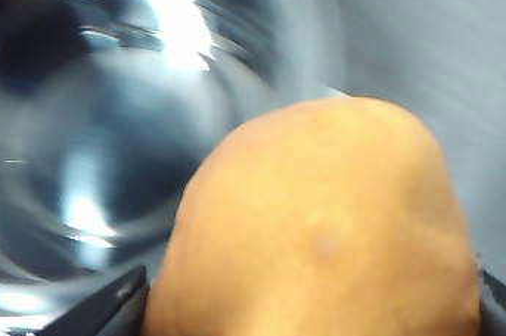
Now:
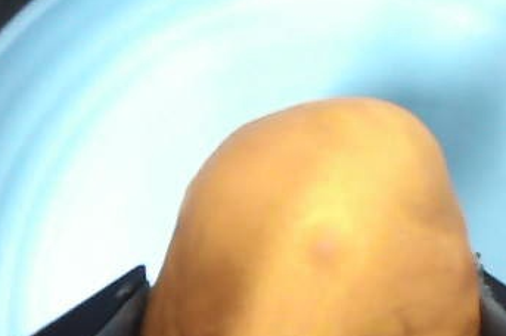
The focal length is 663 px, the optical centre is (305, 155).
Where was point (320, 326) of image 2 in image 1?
moved
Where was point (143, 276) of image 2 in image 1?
on the gripper
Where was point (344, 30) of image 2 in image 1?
hidden
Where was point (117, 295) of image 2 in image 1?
on the gripper
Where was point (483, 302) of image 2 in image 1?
on the gripper
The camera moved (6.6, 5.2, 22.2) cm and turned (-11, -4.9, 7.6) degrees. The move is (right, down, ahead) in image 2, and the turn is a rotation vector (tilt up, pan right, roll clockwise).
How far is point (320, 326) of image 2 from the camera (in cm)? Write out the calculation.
In image 1: it moved, so can't triangulate
Estimated depth ≈ 8.7 cm
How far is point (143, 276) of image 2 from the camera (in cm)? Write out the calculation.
In image 1: it moves with the camera, so can't triangulate
Estimated depth ≈ 12.4 cm
